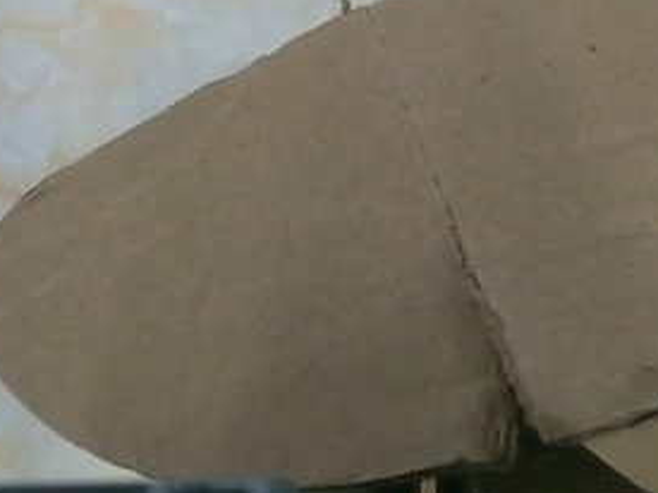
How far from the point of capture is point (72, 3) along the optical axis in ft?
1.118

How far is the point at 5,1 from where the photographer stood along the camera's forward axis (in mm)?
340

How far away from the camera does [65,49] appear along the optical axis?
0.339 meters

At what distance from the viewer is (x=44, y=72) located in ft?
1.109

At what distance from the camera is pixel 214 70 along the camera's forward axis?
34.0 centimetres
